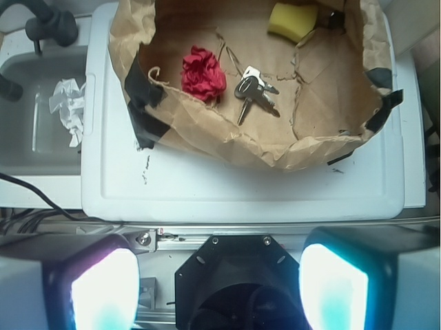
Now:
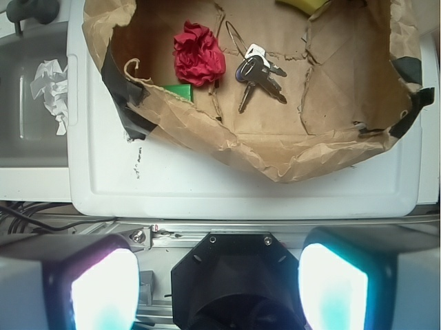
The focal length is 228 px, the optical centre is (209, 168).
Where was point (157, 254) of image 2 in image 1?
[160, 260]
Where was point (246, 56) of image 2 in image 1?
[243, 76]
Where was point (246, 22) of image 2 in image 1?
[243, 48]
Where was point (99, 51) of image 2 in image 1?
[125, 62]
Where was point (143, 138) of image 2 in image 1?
[152, 147]
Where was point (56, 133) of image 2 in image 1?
[69, 145]
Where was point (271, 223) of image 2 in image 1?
[269, 225]
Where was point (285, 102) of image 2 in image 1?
[278, 116]
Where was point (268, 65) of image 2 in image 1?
[262, 84]
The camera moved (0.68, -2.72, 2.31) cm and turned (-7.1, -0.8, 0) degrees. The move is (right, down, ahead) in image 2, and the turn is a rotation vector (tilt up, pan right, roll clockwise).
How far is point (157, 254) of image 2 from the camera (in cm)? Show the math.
Match in image 1: (160, 260)
Lens distortion: small
Without the rotation = (160, 260) rotated by (7.1, 0.8, 0) degrees = (165, 228)
Disparity in y = 228 - 254 = -26 px
Pixels from centre = 228 - 168 = 60 px
Depth = (focal length * move down - pixels from centre * move ahead) / disparity = (228 * (-2.72) - 60 * 2.31) / (-26) = (-620.16 - 138.6) / (-26) = -758.76 / (-26) = 29.2 cm
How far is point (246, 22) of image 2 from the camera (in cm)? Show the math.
Match in image 1: (243, 48)
Lens distortion: too large to triangulate
Depth by eye: about 24.4 cm
